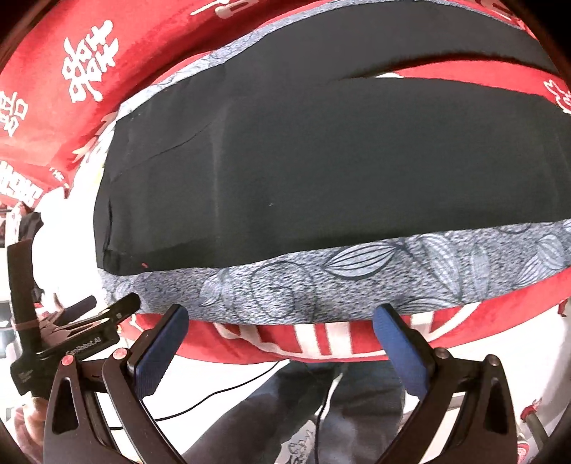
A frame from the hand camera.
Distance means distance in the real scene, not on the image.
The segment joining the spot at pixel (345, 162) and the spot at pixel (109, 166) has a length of 34.7 cm.
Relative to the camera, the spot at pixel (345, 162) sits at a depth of 13.0 cm.
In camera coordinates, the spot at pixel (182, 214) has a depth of 19.4 cm.
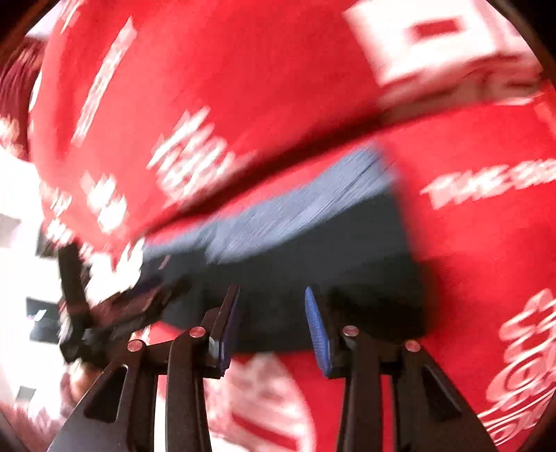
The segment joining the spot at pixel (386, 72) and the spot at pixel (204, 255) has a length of 30.5 cm.
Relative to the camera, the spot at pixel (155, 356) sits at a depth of 6.6 cm.
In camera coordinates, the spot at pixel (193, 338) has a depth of 7.4 cm.
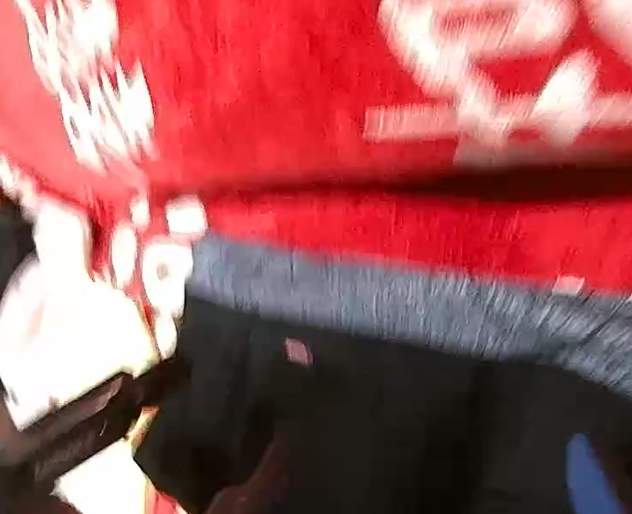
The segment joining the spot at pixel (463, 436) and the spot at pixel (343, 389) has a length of 7.0 cm.
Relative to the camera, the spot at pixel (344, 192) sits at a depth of 31.3 cm.
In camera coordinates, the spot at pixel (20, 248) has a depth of 102.9 cm.
